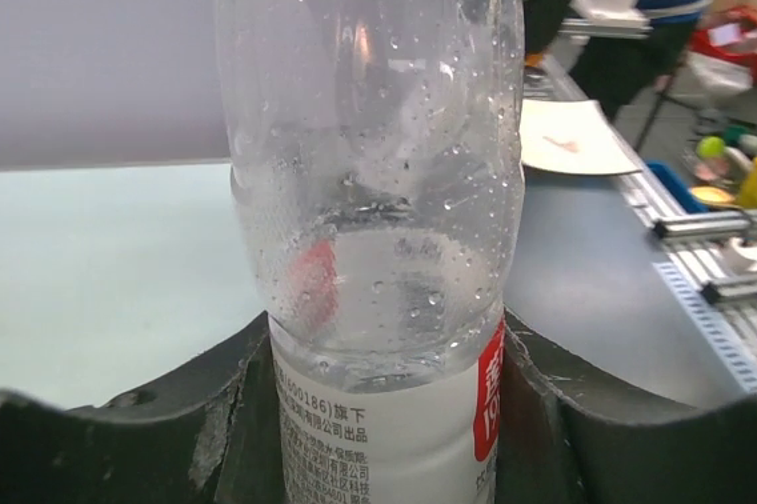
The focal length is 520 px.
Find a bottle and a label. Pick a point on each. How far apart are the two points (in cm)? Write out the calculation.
Bottle: pixel (371, 31), depth: about 7.7 cm
Label: pixel (388, 471), depth: about 8.7 cm
Offset in the image plane: about 7.0 cm
Depth offset = 8.7 - 7.7 = 1.0 cm
Distance = sqrt(offset in the image plane^2 + depth offset^2) = sqrt(7.0^2 + 1.0^2) = 7.1 cm
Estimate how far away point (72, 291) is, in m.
0.567
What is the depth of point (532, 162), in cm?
84.4
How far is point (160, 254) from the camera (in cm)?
62.0
